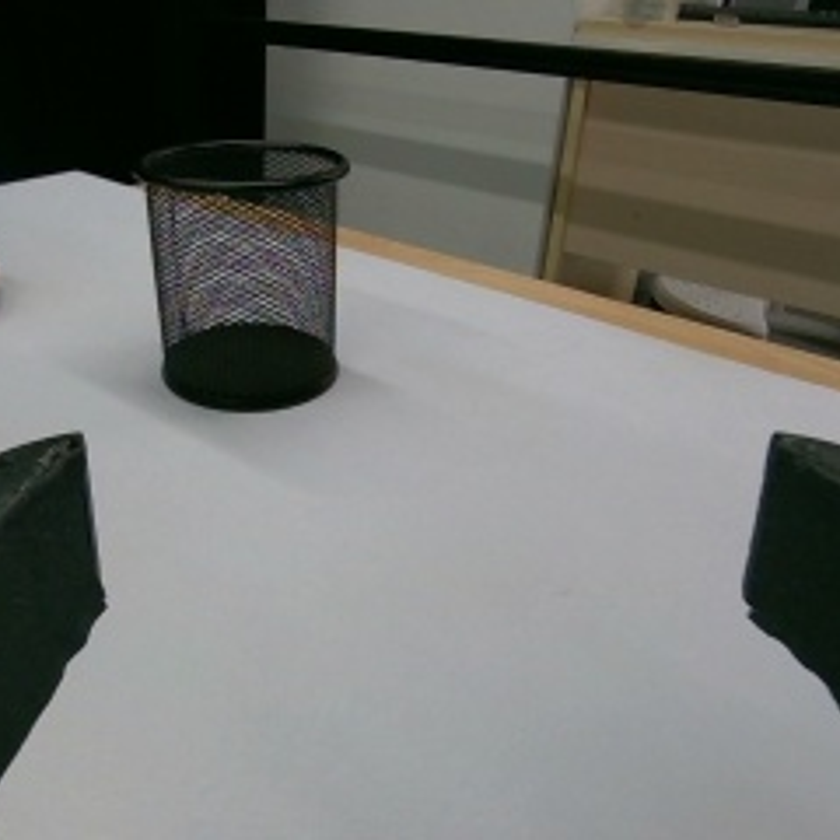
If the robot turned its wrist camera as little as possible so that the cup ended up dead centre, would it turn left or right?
Left.

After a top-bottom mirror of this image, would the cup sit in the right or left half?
Left.

